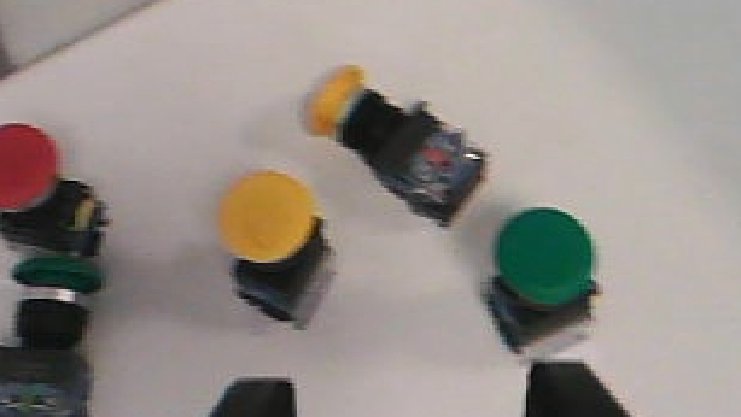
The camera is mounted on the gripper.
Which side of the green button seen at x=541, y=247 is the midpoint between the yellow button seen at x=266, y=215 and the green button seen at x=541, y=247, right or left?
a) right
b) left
b
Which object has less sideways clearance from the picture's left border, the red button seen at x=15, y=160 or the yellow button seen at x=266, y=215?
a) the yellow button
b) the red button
b
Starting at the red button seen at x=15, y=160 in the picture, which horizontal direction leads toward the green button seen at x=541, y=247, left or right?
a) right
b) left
a
